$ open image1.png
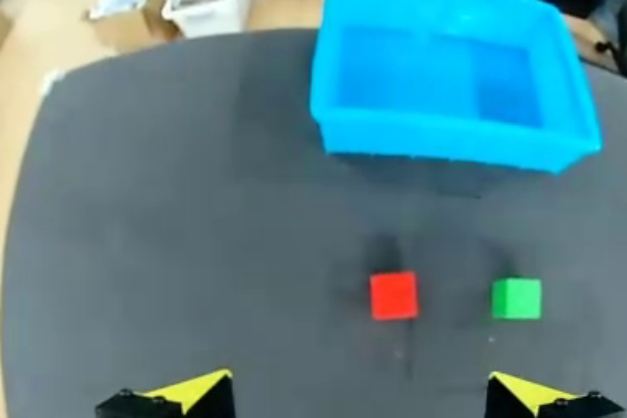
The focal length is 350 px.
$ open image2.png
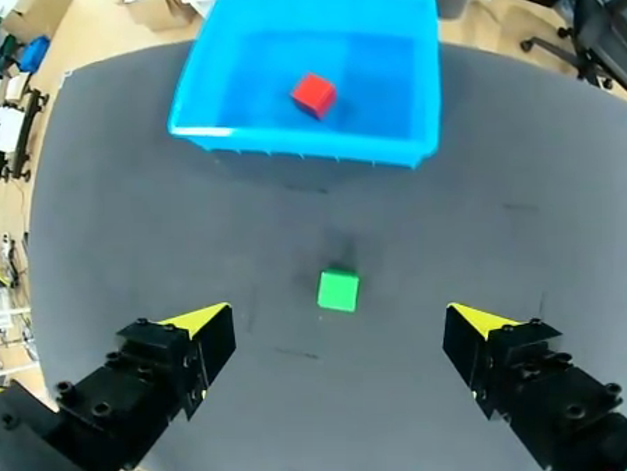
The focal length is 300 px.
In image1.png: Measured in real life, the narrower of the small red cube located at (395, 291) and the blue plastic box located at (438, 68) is the small red cube.
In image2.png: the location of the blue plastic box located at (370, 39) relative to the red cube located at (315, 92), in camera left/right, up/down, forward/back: 5.4cm to the right, 8.0cm up and 3.6cm forward
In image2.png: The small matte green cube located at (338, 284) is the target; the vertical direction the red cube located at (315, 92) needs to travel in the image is down.
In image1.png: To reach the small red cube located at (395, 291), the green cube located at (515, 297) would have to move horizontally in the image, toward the left.
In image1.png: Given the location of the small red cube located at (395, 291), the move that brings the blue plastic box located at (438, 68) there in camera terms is 5.2cm to the left, 20.8cm down and 6.2cm back.
